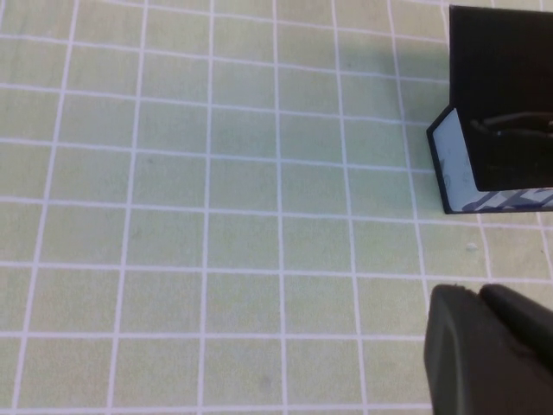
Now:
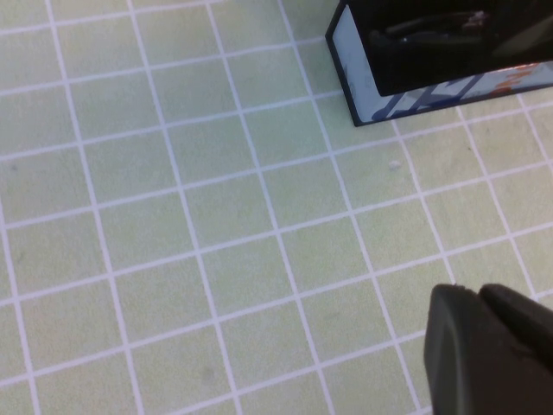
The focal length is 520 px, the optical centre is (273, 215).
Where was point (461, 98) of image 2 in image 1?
[543, 205]
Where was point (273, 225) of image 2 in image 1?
[352, 268]
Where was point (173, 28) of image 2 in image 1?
[305, 85]
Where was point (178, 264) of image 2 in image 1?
[263, 277]
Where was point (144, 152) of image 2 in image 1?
[257, 177]
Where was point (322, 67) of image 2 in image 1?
[424, 148]
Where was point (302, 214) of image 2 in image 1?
[380, 266]
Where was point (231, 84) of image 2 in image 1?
[342, 141]
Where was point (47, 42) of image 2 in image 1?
[203, 71]
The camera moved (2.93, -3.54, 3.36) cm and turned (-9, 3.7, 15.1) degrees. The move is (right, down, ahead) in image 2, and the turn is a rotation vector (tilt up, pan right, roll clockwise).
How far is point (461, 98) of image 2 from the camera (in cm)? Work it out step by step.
Same point in image 1: (543, 205)
Lens distortion: small
Corrected for the turn = (543, 205) rotated by (9, -3.7, -15.1) degrees = (486, 59)
Shift in y = 59 − 98 = -39 px
Pixels from centre = 59 − 215 = -156 px
Depth = (focal length × move down − pixels from centre × move ahead) ÷ shift = (520 × (-3.54) − (-156) × 3.36) ÷ (-39) = (-1840.8 − (-524.16)) ÷ (-39) = -1316.64 ÷ (-39) = 33.8 cm
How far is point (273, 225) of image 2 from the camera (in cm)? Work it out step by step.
Same point in image 1: (352, 268)
Lens distortion: small
Corrected for the turn = (352, 268) rotated by (9, -3.7, -15.1) degrees = (318, 169)
Shift in y = 169 − 225 = -56 px
Pixels from centre = 169 − 215 = -46 px
Depth = (focal length × move down − pixels from centre × move ahead) ÷ shift = (520 × (-3.54) − (-46) × 3.36) ÷ (-56) = (-1840.8 − (-154.56)) ÷ (-56) = -1686.24 ÷ (-56) = 30.1 cm
